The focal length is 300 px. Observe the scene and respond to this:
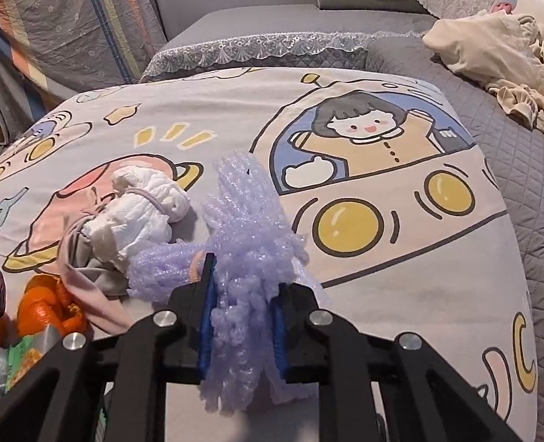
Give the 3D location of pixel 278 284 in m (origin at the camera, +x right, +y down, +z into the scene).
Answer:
(0.002, 0.019, 0.090)

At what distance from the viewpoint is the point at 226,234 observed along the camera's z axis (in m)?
0.113

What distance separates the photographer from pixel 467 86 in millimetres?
586

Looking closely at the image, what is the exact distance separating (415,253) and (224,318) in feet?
0.424

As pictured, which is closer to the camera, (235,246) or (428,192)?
(235,246)

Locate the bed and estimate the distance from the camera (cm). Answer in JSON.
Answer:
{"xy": [389, 268], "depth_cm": 16.6}

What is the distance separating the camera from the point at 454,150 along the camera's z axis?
0.236 metres

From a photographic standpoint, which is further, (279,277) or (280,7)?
(280,7)

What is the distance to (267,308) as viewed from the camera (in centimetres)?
9.5

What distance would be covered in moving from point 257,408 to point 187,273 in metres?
0.075

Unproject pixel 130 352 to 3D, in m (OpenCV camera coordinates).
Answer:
(-0.034, 0.035, 0.064)

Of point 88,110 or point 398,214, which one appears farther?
point 88,110

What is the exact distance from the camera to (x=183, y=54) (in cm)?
104.6

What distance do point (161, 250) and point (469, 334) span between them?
175 mm

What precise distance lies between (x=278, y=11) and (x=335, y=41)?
0.676 m

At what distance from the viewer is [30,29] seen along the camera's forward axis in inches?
46.34

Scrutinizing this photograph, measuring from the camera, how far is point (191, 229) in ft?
0.687

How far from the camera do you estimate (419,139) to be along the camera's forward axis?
245mm
